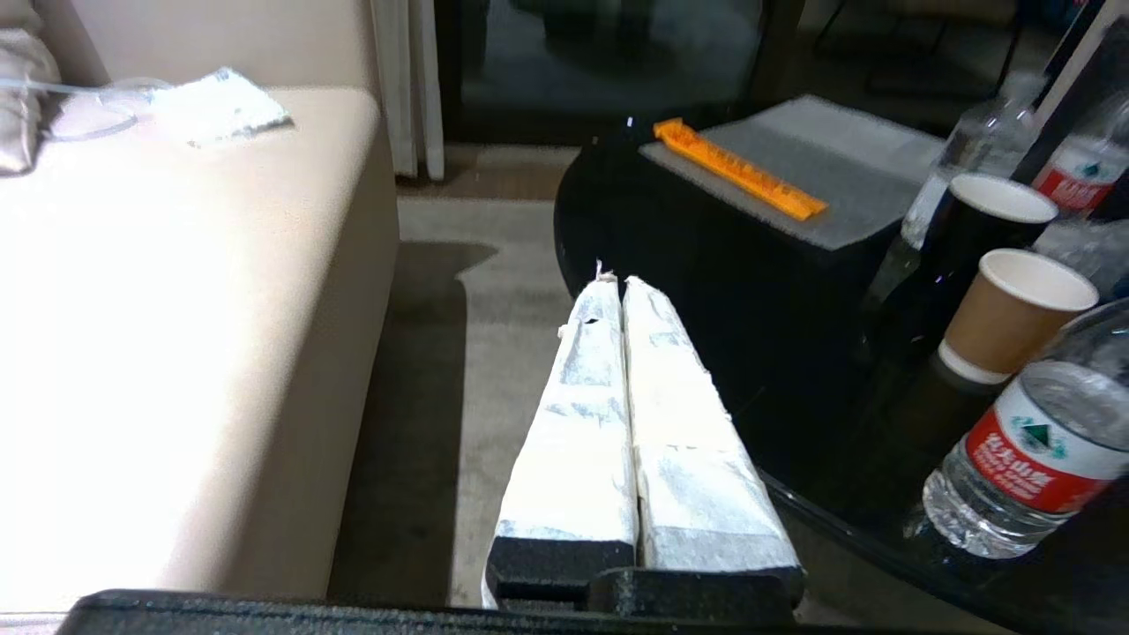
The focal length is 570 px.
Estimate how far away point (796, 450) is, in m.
0.42
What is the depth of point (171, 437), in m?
0.39
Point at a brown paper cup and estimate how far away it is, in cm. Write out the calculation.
Location: (1025, 296)
Opposite edges: (989, 384), (1049, 258)
Size in pixels = sqrt((1049 - 989)**2 + (384 - 258)**2) = 140 px
True size ~ 11.4 cm
Depth = focal length * true size / size in pixels = 570 * 11.4 / 140 = 46.4 cm
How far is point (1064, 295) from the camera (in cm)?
43.9
